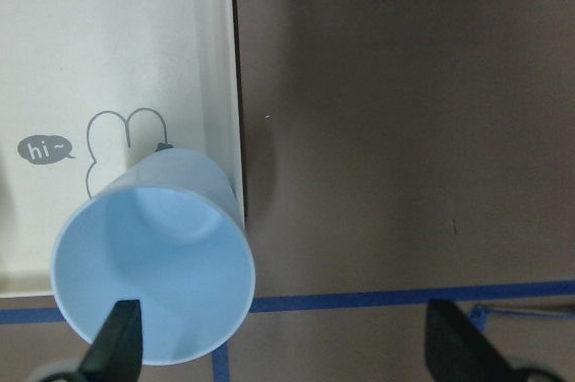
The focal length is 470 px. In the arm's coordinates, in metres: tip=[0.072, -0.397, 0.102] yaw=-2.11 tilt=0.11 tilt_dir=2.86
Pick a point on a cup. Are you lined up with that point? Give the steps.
Cup: pixel (160, 240)
Spot straight below the gripper: (269, 202)
Gap right in the picture: about -0.059 m
Gap up in the picture: about -0.016 m
Picture right, in the arm's axes = (cos(yaw), sin(yaw)) = (cos(-2.11), sin(-2.11)) = (-0.513, -0.858)
Picture up, in the arm's axes = (-sin(yaw), cos(yaw)) = (0.858, -0.513)
Move = gap right * picture right + gap up * picture up = -0.059 * (-0.513, -0.858) + (-0.016) * (0.858, -0.513) = (0.017, 0.059) m
Target = tip + move = (0.072, -0.397) + (0.017, 0.059) = (0.089, -0.338) m
Length of the move = sqrt(0.017^2 + 0.059^2) = 0.061 m
Lined up (within 0.02 m)? 0.061 >= 0.02, so no
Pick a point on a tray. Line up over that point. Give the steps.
Tray: pixel (78, 13)
Spot straight below the gripper: (269, 202)
Gap right in the picture: about -0.092 m
Gap up in the picture: about 0.103 m
Picture right, in the arm's axes = (cos(yaw), sin(yaw)) = (cos(-2.11), sin(-2.11)) = (-0.513, -0.858)
Picture up, in the arm's axes = (-sin(yaw), cos(yaw)) = (0.858, -0.513)
Move = gap right * picture right + gap up * picture up = -0.092 * (-0.513, -0.858) + 0.103 * (0.858, -0.513) = (0.136, 0.026) m
Target = tip + move = (0.072, -0.397) + (0.136, 0.026) = (0.208, -0.371) m
Length of the move = sqrt(0.136^2 + 0.026^2) = 0.138 m
Lined up to begin with (within 0.02 m)? 0.138 >= 0.02, so no
